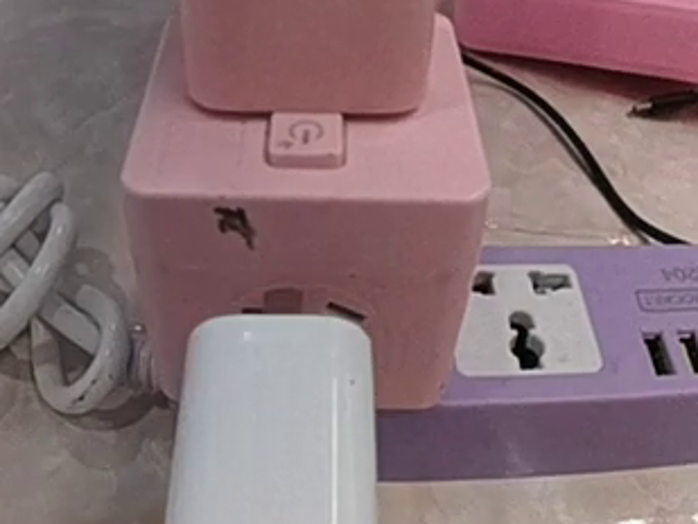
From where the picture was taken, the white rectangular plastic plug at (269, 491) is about 9 centimeters away.
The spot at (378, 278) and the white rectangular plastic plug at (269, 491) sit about 5 centimeters from each other.
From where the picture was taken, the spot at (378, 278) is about 13 centimeters away.
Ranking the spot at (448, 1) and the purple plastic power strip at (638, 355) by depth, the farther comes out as the spot at (448, 1).
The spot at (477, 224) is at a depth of 12 centimeters.
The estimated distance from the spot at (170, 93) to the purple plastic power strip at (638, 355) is 12 centimeters.
